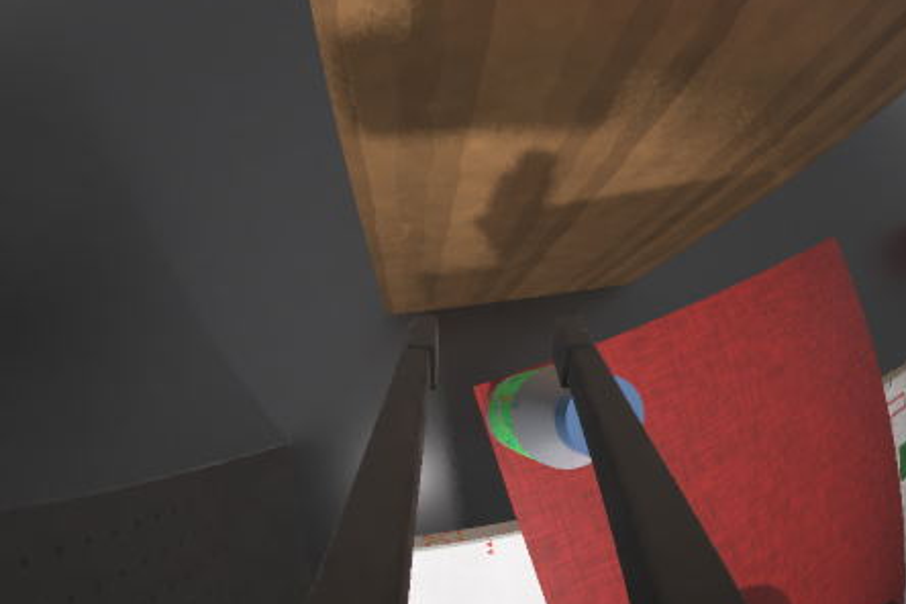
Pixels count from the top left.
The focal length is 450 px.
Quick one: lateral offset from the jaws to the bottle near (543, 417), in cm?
right 2.1 cm
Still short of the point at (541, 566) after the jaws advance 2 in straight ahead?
nope
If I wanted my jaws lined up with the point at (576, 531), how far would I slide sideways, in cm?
right 6.2 cm
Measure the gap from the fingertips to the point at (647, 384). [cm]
approximately 19.4 cm
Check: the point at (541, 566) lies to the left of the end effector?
nope
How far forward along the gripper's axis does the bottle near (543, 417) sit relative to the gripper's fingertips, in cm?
approximately 2.0 cm
